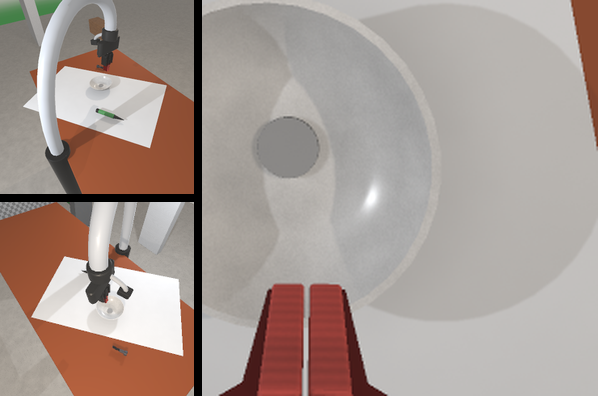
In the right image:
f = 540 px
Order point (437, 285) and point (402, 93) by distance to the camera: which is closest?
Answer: point (402, 93)
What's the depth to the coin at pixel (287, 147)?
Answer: 203 millimeters
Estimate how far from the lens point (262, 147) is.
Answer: 203 millimeters
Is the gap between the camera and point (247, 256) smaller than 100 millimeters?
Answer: no
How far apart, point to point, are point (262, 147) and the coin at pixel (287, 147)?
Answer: 10 millimeters
